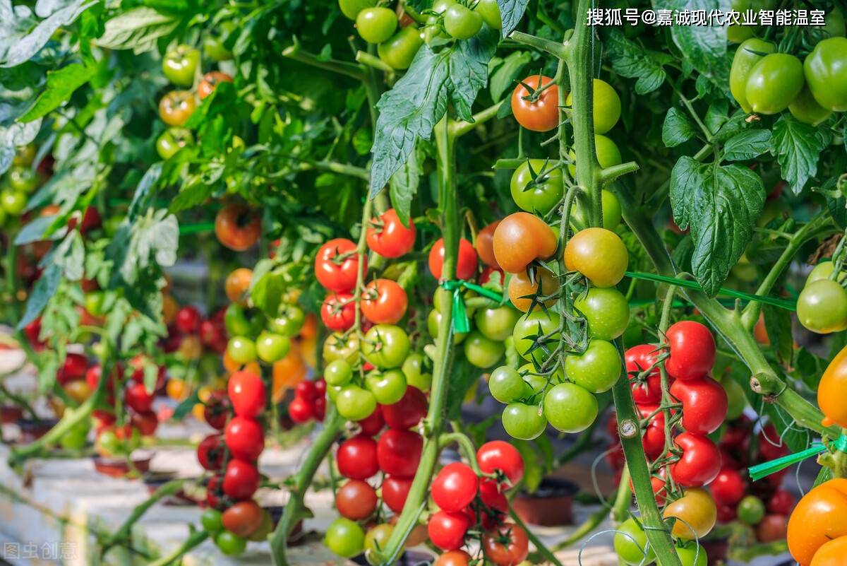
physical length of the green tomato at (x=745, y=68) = 3.5 centimeters
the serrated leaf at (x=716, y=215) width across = 4.7 centimeters
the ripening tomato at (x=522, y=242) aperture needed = 3.3 centimeters
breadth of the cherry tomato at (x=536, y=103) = 2.8 centimeters
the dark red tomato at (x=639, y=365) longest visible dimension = 3.6 centimeters
